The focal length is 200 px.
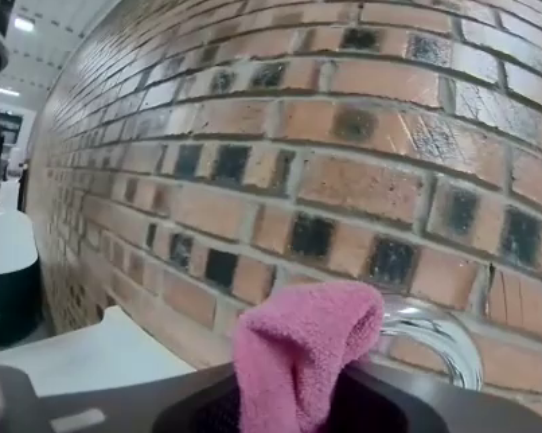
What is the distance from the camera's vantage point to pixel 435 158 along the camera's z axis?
146 millimetres

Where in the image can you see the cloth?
[293, 386]

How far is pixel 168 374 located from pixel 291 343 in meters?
0.29

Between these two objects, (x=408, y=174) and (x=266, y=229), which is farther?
(x=266, y=229)

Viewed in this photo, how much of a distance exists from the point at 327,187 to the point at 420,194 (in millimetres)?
83

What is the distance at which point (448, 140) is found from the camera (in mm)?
142

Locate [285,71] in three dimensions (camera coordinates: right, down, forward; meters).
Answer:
(0.012, -0.171, 0.225)

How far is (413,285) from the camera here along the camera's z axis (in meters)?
0.14

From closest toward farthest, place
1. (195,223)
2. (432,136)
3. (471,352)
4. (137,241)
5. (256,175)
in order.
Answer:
(471,352) < (432,136) < (256,175) < (195,223) < (137,241)

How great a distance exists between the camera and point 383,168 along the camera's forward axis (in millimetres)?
166

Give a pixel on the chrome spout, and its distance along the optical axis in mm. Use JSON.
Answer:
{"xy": [441, 332], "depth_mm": 69}

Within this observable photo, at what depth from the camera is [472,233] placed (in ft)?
0.40

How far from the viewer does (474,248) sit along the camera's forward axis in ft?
0.40

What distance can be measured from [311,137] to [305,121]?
0.066 feet

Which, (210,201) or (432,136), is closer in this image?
(432,136)

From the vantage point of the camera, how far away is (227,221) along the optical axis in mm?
233

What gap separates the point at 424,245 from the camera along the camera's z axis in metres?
0.14

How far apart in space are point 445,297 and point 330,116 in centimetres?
20.3

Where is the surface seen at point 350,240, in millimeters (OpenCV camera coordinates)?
(70, 19, 171)
